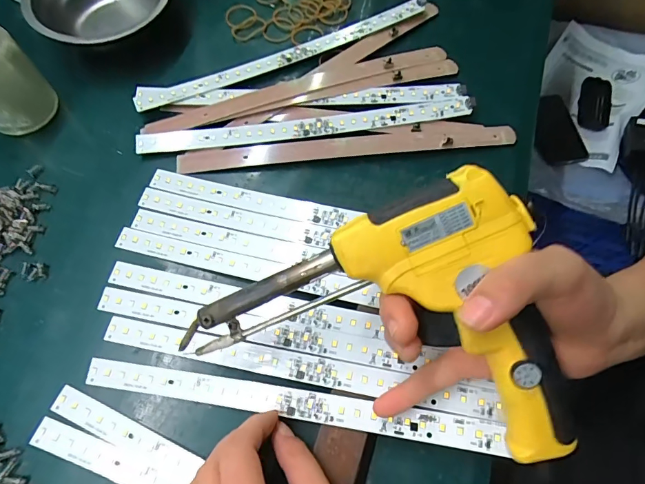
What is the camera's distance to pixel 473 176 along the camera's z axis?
0.185 metres

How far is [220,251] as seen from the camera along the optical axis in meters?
0.307

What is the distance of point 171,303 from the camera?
11.54 inches

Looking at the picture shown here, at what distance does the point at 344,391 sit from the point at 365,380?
1.5cm

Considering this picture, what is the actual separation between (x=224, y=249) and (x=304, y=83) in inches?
6.72

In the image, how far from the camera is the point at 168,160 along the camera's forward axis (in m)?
0.343

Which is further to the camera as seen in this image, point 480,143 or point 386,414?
point 480,143

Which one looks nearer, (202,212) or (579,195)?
(202,212)

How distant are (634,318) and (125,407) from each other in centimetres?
30.5

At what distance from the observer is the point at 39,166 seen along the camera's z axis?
339mm

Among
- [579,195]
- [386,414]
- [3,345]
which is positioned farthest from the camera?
[579,195]

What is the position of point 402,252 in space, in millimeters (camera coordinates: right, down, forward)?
(38, 5, 195)

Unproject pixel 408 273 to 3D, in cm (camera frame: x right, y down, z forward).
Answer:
(4.2, 1.5, 19.7)

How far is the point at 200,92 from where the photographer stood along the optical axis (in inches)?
14.37

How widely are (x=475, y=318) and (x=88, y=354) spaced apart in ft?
0.840

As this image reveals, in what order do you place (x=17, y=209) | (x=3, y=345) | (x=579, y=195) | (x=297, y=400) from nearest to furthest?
(x=297, y=400) → (x=3, y=345) → (x=17, y=209) → (x=579, y=195)

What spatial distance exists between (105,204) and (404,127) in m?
0.257

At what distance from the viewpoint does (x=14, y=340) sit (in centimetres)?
28.7

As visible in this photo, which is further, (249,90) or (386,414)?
(249,90)

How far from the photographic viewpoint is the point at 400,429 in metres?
0.241

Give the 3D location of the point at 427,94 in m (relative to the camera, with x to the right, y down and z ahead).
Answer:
(0.092, -0.129, 0.357)

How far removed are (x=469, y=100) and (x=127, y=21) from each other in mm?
353

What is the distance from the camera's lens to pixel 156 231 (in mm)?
318
